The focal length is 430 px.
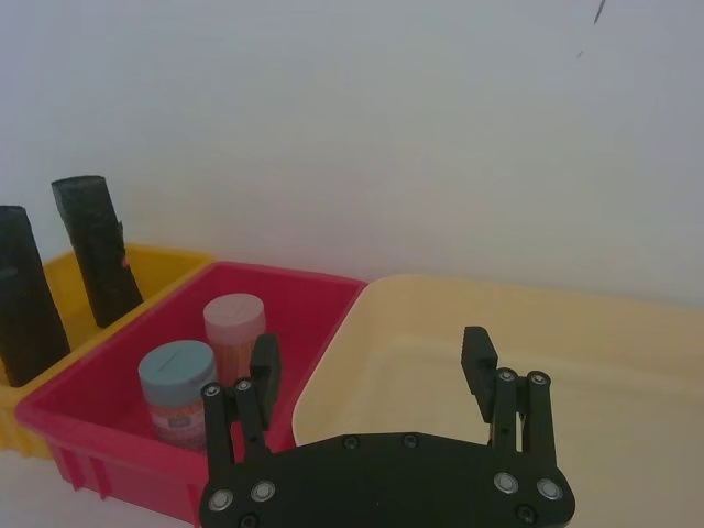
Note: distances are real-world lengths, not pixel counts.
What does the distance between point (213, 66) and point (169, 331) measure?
0.874 ft

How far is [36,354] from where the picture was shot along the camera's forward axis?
0.339 meters

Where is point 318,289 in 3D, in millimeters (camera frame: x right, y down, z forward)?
(-36, 26, 438)

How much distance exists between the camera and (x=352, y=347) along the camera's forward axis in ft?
1.211

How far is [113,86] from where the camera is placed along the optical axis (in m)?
0.474

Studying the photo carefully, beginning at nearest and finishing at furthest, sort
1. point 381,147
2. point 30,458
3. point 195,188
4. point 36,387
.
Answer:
1. point 36,387
2. point 30,458
3. point 381,147
4. point 195,188

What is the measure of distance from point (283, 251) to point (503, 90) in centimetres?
28.4

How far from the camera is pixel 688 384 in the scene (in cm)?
37.6

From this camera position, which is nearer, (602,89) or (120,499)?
(120,499)

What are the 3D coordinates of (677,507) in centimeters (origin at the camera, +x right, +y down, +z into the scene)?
(21.5, 16.2, 28.6)

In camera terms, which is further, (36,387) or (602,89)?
(602,89)

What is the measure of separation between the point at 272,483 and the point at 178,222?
0.476 meters

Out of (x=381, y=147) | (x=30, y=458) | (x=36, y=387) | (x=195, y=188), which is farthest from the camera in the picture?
(x=195, y=188)

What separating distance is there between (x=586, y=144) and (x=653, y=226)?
0.096 metres

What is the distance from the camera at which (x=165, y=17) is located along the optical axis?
42.6 centimetres

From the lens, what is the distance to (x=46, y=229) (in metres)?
0.593

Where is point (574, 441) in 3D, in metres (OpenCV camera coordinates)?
(0.171, 0.138, 0.333)

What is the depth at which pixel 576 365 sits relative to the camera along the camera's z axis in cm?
40.5

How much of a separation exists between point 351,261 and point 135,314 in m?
0.223

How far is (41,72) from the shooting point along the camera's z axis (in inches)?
19.22

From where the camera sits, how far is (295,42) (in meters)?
0.399

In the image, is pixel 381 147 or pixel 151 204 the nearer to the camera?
pixel 381 147

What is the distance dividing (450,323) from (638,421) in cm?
17.4
